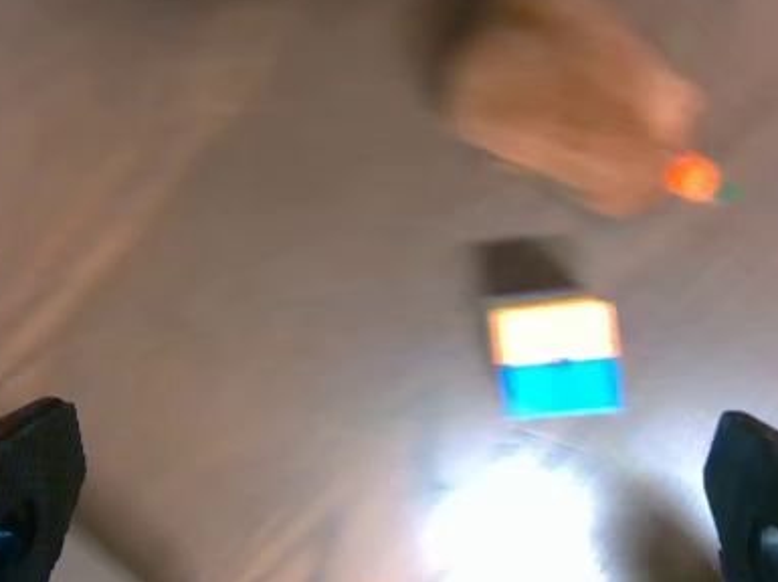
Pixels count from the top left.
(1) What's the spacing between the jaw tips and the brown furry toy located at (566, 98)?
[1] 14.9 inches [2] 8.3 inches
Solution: 2
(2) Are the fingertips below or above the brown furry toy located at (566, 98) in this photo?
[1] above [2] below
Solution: 2
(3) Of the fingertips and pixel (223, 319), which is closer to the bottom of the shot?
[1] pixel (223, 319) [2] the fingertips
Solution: 2
